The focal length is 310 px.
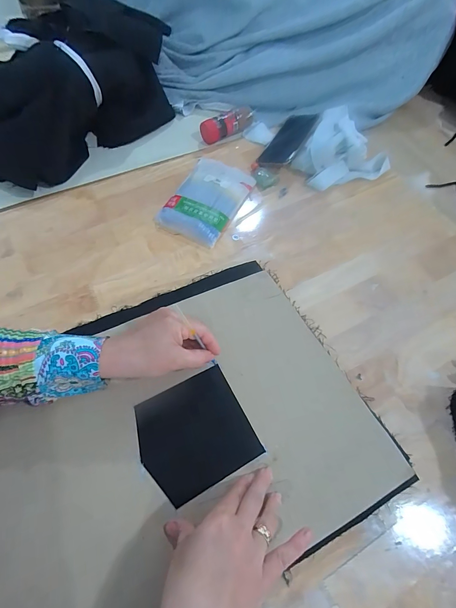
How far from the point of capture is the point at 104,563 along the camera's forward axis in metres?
0.298

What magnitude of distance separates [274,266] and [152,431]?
0.286 metres

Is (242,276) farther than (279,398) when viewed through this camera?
Yes

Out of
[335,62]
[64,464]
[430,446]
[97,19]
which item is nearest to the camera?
[64,464]

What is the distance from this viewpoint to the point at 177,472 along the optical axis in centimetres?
33.7

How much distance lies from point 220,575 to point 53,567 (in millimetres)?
175

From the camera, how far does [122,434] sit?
350 mm

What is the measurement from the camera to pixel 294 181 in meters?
0.570

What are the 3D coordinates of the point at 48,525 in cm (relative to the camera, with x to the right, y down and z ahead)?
(-17.7, 21.8, 30.5)

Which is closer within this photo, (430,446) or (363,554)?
(363,554)

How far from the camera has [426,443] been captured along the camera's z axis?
373 mm

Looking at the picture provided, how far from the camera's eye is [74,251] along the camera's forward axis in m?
0.492

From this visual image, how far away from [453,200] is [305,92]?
14.50 inches

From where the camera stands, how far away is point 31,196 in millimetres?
542

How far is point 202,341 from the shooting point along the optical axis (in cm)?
35.4

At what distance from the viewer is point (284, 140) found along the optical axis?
58.6 cm

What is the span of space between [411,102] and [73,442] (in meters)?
0.915

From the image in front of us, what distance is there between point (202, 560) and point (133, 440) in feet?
0.481

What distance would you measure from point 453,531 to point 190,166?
640 mm

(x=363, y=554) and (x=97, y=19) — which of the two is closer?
(x=363, y=554)

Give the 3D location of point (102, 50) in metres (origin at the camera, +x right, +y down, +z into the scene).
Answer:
(-0.208, -0.420, 0.515)

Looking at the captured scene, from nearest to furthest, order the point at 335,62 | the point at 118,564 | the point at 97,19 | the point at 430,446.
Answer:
1. the point at 118,564
2. the point at 430,446
3. the point at 97,19
4. the point at 335,62

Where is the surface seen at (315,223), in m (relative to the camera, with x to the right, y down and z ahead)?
(0.150, -0.138, 0.531)
